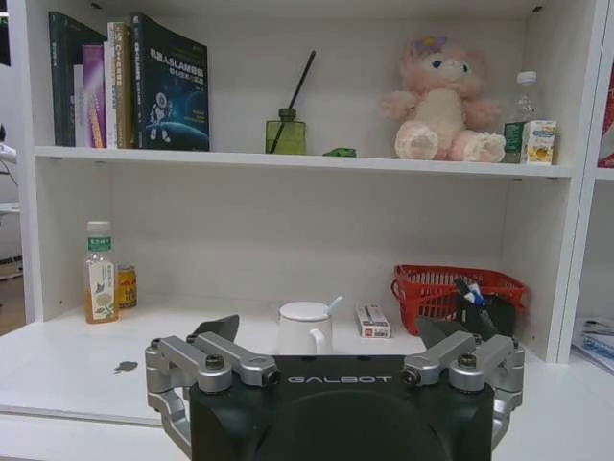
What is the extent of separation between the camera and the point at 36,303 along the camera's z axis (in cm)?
74.6

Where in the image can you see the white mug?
(305, 327)

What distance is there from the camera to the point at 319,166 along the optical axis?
2.194ft

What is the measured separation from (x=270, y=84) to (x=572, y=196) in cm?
65.5

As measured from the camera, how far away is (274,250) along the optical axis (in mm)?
934

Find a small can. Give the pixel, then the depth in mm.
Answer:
(126,286), 832 mm

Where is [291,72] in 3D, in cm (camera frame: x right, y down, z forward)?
(-4.0, -38.0, 87.3)

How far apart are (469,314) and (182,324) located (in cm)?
55.7

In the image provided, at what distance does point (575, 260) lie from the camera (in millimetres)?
644

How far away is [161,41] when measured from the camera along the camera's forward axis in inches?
30.01

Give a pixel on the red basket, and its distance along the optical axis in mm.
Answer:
(432, 289), 737 mm

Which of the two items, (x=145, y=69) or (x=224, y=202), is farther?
(x=224, y=202)

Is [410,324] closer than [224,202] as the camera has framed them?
Yes

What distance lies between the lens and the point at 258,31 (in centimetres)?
86.4

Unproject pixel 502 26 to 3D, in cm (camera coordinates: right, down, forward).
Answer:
(42.3, -45.8, 81.7)

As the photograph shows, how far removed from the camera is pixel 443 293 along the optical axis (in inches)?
28.42

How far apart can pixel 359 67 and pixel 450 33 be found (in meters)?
0.210

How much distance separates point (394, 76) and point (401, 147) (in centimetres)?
30.3

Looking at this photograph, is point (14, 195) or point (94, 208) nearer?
point (94, 208)

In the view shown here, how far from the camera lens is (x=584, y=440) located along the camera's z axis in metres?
0.466

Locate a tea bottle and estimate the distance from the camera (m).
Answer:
[99,274], 0.744 m
